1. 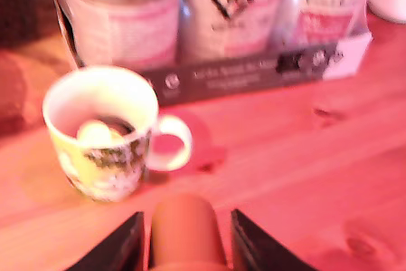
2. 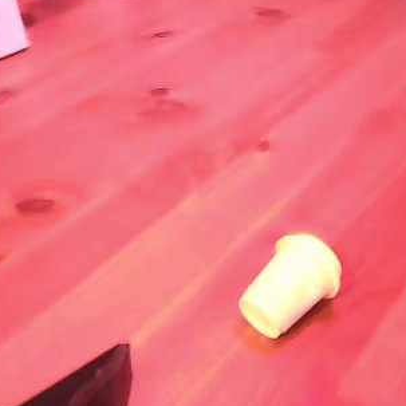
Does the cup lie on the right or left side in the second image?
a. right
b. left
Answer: a
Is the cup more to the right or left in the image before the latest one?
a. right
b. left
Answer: b
